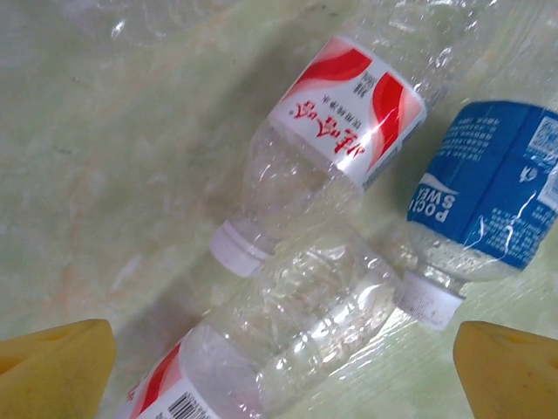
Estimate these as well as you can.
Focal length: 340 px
Q: What is the lateral distance, with direction, from the gripper tips to the slanting bottle at (242, 351), in cm?
A: left by 2.0cm
Q: Would the hand remain short of the slanting bottle at (242, 351) following a 2cm forward move along its axis?
A: yes
Q: State the up/down offset of the slanting bottle at (242, 351) from the gripper's pointing line in the gripper's own frame. (Unit: cm)
A: down by 7.2cm
